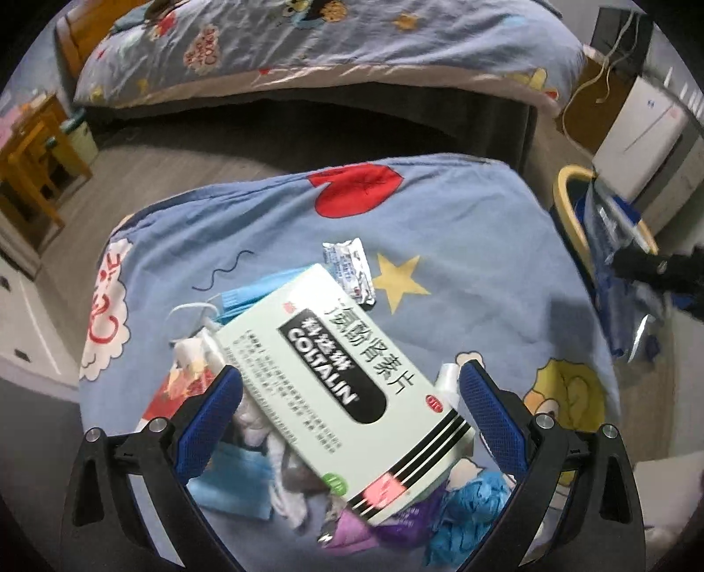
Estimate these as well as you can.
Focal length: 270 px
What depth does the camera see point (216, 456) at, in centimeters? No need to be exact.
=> 13 centimeters
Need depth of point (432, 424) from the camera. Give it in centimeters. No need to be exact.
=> 12 centimeters
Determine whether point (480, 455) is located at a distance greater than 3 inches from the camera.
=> yes
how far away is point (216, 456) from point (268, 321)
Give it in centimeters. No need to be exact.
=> 9 centimeters
